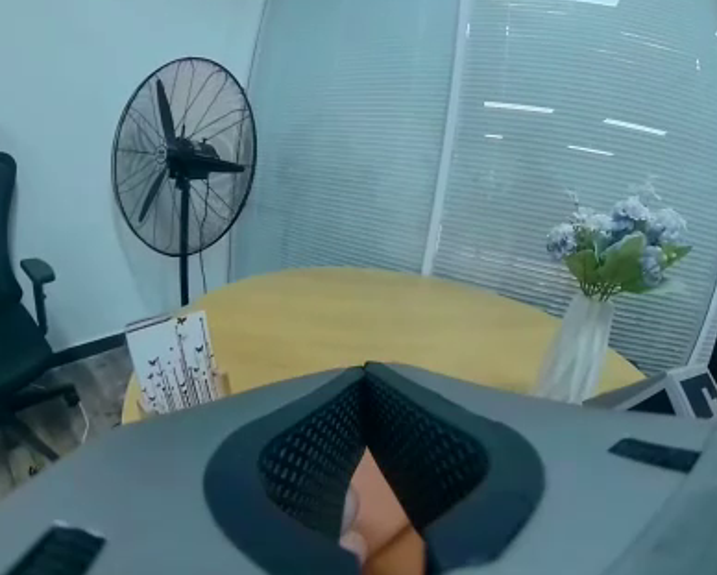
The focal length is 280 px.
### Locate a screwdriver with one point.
not visible

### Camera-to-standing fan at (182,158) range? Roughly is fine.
90 cm

